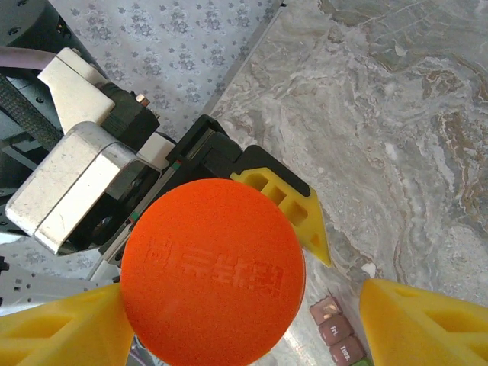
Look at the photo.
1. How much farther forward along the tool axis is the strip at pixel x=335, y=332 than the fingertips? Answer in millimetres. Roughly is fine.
204 mm
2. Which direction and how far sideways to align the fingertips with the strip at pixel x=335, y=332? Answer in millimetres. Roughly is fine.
right: 122 mm
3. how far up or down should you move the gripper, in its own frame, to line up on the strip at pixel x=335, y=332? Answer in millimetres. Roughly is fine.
down: 280 mm
